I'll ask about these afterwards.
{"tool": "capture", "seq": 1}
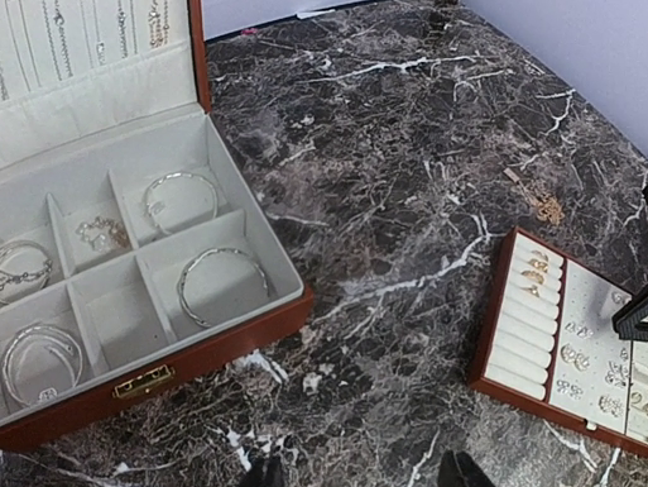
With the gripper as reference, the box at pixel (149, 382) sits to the left.
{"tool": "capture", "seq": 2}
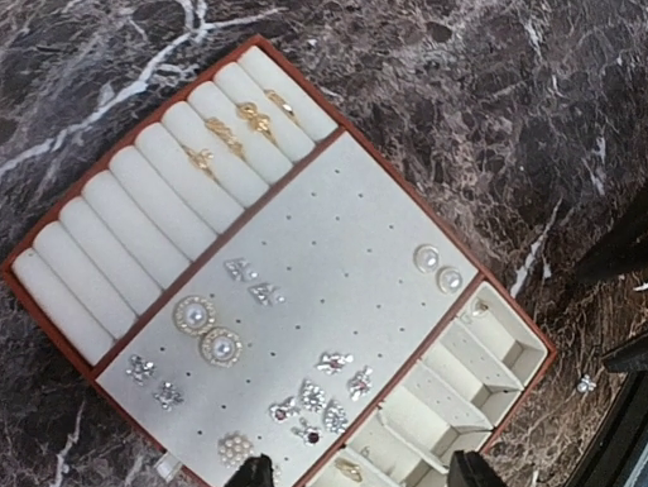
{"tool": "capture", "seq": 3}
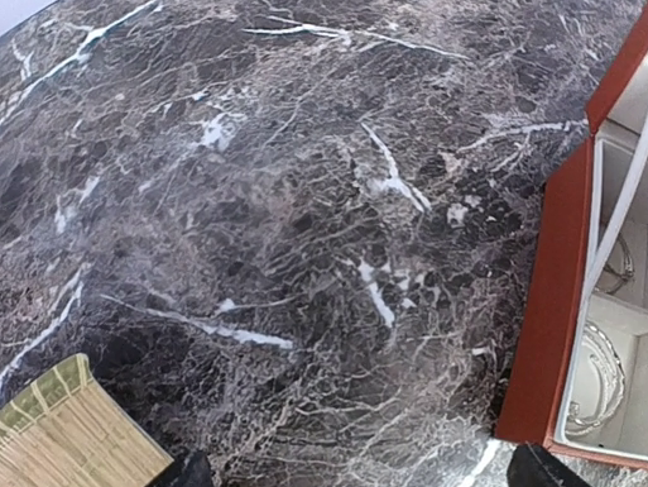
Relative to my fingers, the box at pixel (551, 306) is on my right.
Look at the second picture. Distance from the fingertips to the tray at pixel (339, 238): 4 inches.
